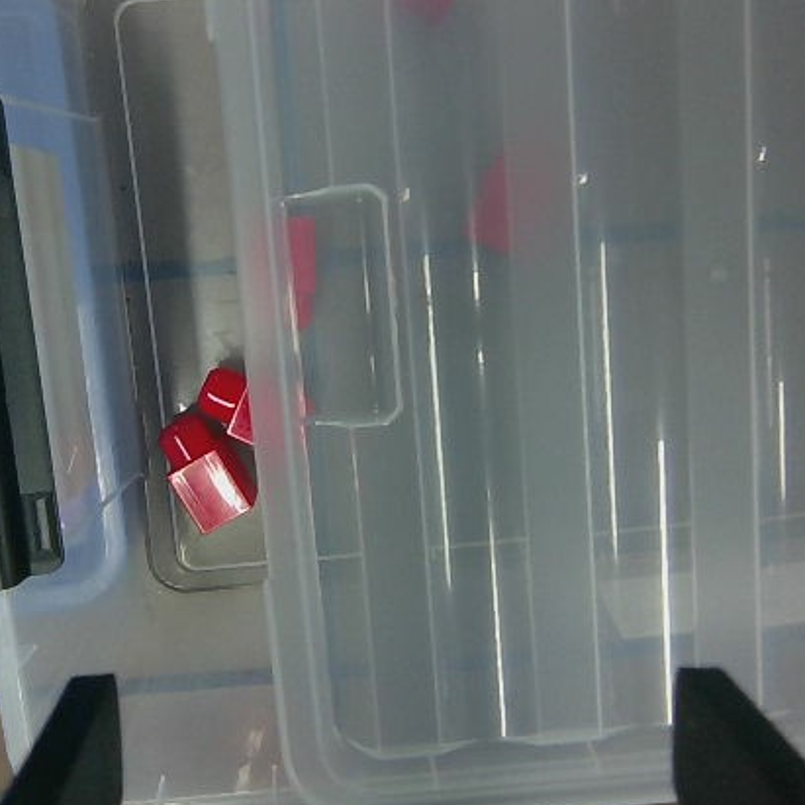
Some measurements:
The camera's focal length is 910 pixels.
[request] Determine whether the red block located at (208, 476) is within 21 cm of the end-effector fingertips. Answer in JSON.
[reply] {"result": false}
